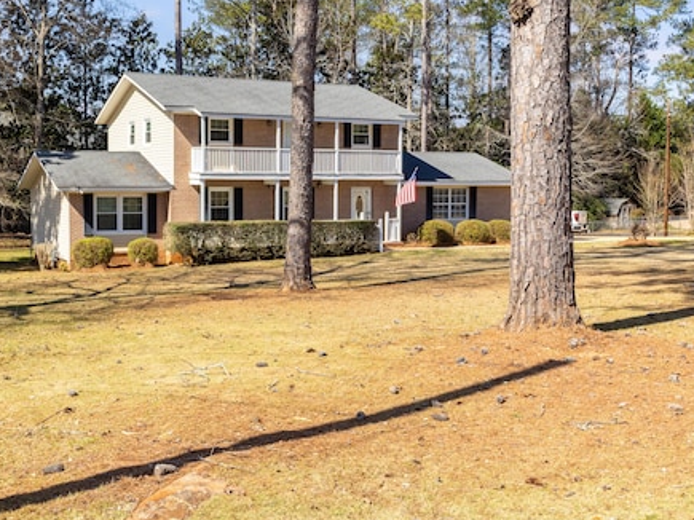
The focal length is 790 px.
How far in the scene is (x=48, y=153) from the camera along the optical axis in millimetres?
27764

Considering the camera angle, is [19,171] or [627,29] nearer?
[19,171]

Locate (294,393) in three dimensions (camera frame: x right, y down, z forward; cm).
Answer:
(-46, 117, 695)

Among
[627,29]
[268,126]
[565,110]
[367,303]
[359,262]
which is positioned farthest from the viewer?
[627,29]

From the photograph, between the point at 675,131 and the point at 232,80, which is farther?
the point at 675,131

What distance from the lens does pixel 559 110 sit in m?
8.16

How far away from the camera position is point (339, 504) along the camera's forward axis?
180 inches

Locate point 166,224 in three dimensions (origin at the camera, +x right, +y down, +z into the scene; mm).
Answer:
(-5978, -1190, 25971)

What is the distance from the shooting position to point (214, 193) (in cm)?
2904

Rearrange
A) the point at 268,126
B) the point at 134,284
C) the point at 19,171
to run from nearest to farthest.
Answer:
the point at 134,284
the point at 268,126
the point at 19,171

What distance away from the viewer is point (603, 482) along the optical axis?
4.83 metres

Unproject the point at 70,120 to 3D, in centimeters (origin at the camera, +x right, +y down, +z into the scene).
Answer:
(-1472, -745, 4143)

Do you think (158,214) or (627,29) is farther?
(627,29)

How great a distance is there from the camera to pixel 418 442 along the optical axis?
5.59 metres

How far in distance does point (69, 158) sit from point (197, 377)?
22.3 meters

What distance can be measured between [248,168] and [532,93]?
21.2 metres

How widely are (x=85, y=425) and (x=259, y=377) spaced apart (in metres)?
1.91

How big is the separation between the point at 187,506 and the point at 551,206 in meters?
5.10

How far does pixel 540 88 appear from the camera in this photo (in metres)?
8.18

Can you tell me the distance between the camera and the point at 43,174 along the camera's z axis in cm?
2853

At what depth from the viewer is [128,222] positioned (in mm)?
27341

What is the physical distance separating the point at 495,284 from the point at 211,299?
5.24 m

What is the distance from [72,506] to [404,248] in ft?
88.1
